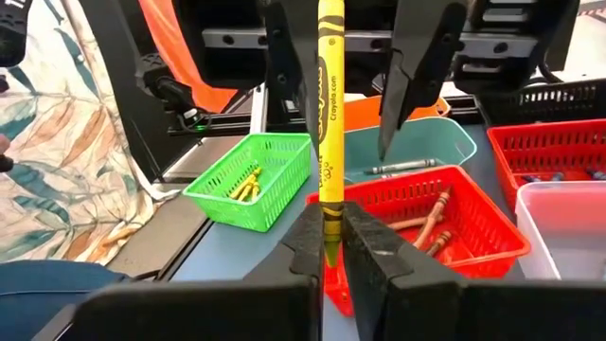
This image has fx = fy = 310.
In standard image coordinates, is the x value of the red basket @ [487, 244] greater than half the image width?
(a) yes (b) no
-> a
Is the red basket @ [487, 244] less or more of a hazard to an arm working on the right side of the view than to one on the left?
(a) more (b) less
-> a
